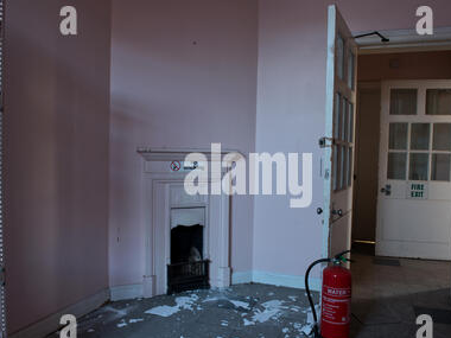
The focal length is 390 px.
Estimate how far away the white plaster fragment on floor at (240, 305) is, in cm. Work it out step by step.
Edge pixels: (230, 302), (249, 306)
Physical size ≈ 17.3 cm
Size in the image = √((249 - 230)² + (306 - 302)²) = 19 px
Depth = focal length · physical size / size in the image = 390 · 17.3 / 19 = 355.1 cm
